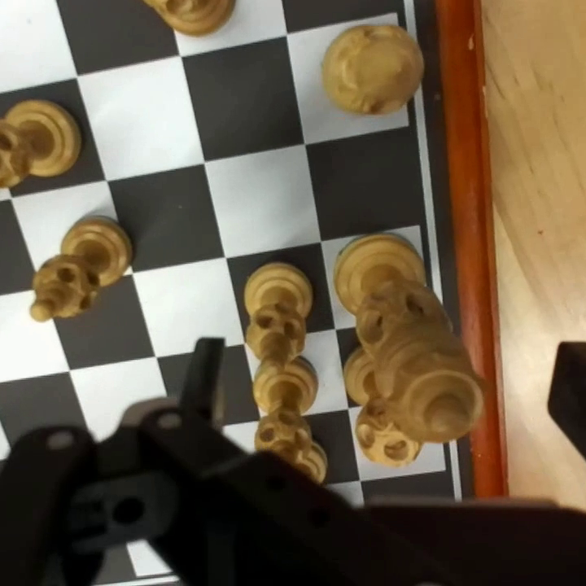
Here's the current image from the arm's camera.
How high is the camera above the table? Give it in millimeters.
254 mm
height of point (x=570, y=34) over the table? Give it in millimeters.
0 mm
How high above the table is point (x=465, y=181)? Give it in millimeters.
18 mm
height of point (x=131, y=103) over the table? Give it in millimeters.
20 mm
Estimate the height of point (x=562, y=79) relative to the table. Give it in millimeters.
0 mm
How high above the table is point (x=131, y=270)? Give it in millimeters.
20 mm
